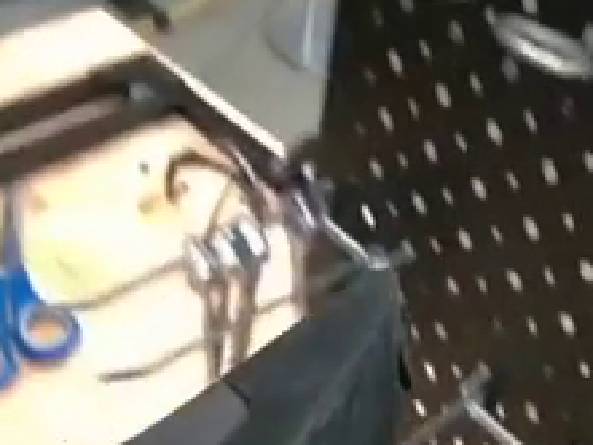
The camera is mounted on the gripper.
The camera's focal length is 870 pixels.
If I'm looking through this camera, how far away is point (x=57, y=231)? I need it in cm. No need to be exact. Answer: 69 cm
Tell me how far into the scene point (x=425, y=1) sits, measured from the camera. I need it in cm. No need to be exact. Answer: 28 cm
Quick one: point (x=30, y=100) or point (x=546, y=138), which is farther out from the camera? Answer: point (x=30, y=100)
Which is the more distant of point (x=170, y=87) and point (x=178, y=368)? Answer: point (x=170, y=87)
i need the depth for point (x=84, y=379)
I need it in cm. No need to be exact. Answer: 59 cm
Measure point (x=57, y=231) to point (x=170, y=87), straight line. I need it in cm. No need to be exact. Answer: 18 cm
